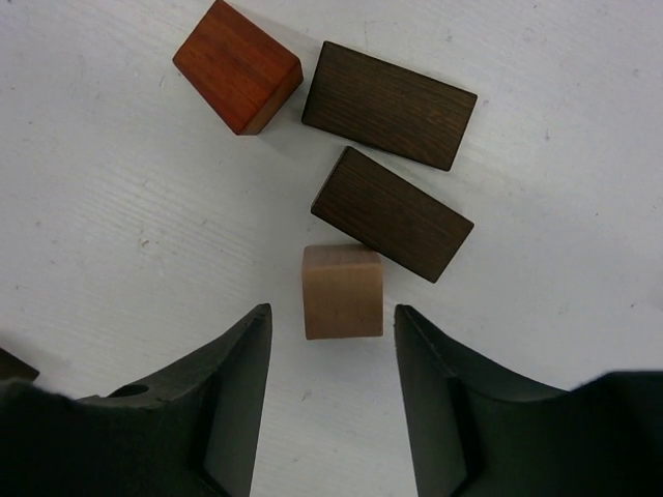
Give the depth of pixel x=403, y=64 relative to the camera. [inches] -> 6.1 in
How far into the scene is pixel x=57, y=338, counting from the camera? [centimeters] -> 17.8 cm
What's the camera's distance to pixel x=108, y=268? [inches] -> 6.7 in
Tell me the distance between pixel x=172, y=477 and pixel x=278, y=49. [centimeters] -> 11.5 cm
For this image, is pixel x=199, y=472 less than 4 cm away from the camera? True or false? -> False
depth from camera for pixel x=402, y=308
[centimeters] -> 13.6 cm
